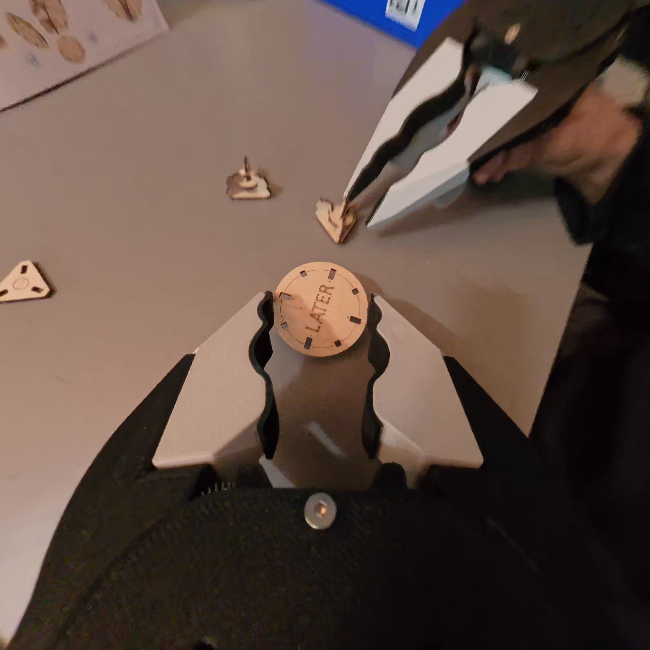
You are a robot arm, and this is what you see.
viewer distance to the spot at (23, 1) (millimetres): 199
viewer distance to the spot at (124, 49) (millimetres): 251
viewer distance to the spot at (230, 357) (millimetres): 92
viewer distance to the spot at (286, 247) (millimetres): 195
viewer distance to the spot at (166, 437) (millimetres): 67
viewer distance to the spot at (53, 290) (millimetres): 164
